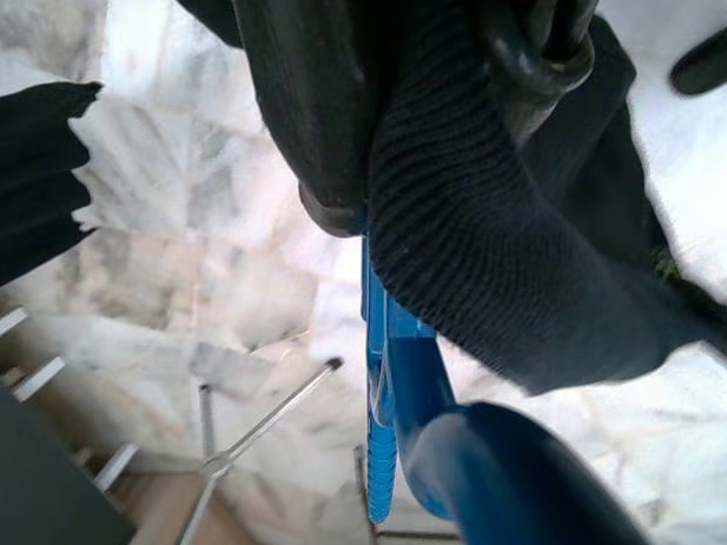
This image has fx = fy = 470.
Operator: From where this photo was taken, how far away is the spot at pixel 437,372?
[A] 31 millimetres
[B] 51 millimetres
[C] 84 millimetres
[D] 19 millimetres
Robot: [C]
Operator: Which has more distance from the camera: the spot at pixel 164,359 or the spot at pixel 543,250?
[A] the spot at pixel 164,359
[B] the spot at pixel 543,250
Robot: [A]
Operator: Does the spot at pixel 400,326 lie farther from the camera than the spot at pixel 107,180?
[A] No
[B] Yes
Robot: [A]
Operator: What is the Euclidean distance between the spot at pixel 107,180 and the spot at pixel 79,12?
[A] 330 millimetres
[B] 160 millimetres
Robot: [A]
